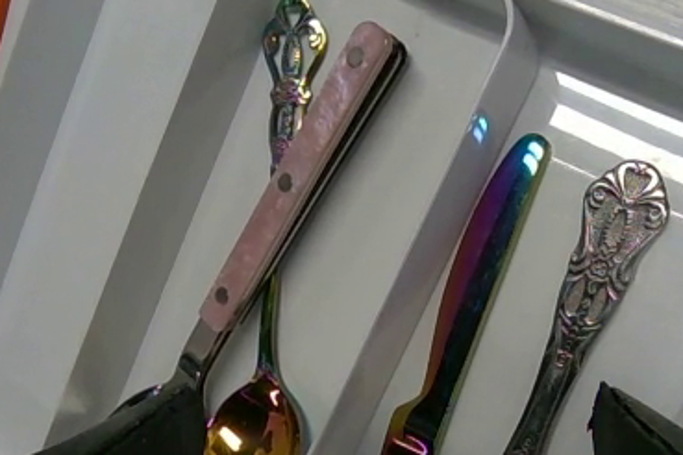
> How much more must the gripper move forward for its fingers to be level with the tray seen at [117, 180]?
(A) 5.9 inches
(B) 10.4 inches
(A)
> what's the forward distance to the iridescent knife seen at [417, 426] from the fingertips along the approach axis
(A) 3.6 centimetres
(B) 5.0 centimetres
(B)
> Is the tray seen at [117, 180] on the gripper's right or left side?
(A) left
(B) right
(A)
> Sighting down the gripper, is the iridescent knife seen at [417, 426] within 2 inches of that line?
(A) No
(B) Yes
(A)
